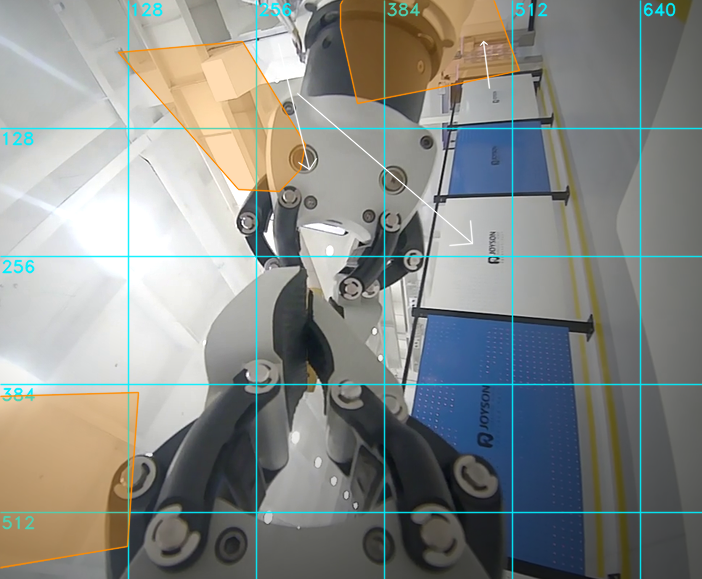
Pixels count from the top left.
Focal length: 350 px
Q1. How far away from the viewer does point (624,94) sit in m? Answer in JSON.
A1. {"value_m": 2.16}

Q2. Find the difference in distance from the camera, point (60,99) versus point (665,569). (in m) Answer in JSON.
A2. {"value_m": 4.79}

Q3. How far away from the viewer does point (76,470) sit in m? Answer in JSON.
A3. {"value_m": 6.68}

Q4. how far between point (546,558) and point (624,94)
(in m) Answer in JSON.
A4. {"value_m": 2.61}

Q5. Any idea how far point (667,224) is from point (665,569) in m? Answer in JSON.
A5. {"value_m": 1.52}

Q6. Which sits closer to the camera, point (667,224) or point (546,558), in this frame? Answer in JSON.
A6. {"value": "point (667,224)"}

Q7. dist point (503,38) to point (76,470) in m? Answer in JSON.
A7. {"value_m": 11.84}

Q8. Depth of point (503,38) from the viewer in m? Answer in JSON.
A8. {"value_m": 5.98}

